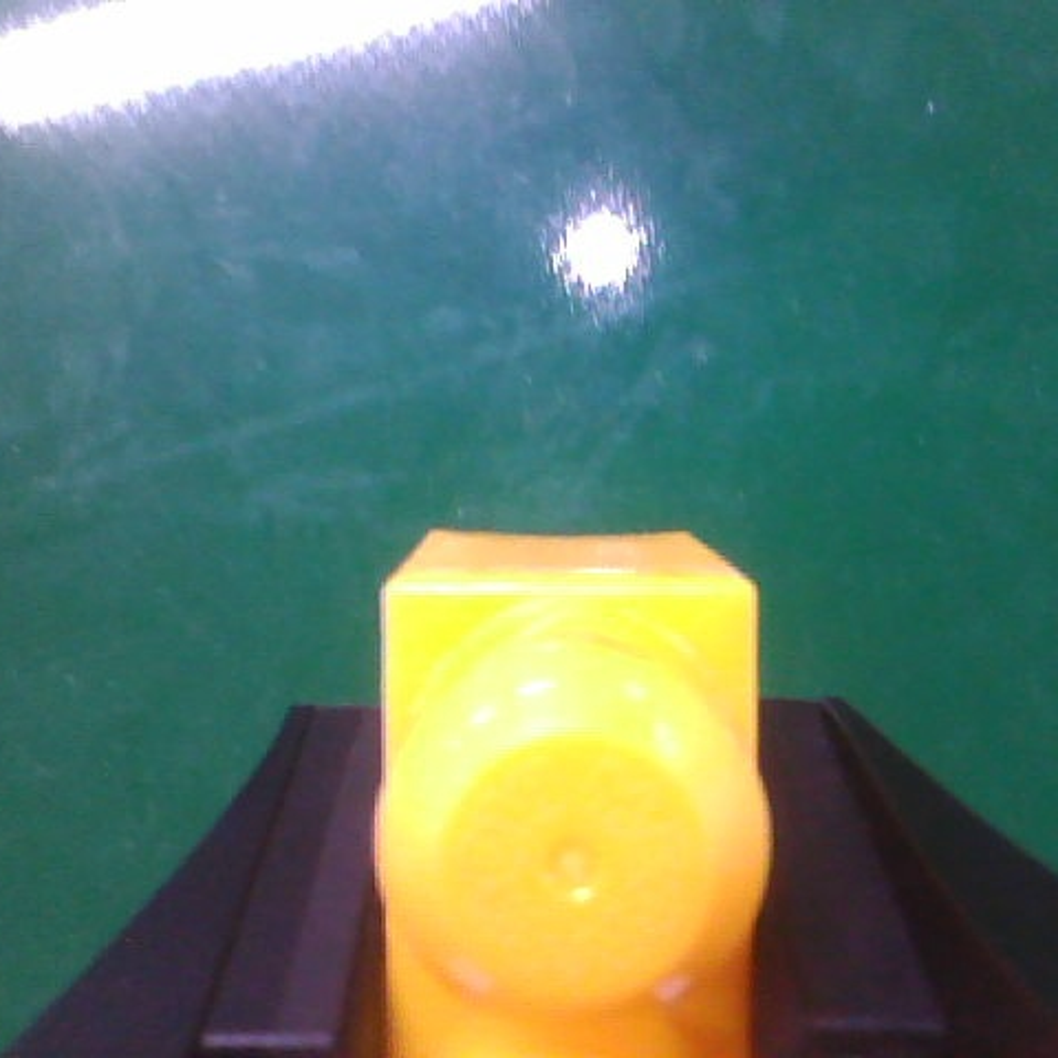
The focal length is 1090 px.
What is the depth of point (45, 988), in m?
0.23
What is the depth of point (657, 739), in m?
0.08
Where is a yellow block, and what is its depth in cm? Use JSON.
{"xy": [574, 849], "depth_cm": 7.7}
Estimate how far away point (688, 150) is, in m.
0.25
